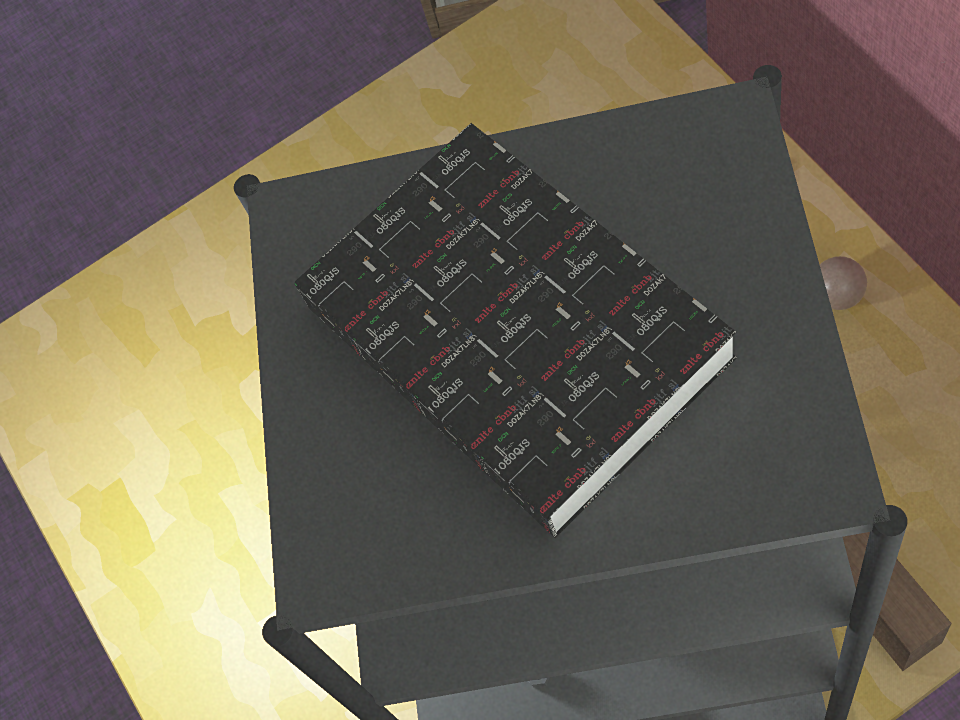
In the real world, the longest dimension of the book seen at (518, 326) is about 22 centimeters.
The book seen at (518, 326) is at a depth of 83 centimeters.
The book seen at (518, 326) has a width of 15 centimeters.
The camera depth at the ball seen at (843, 282) is 147 centimeters.
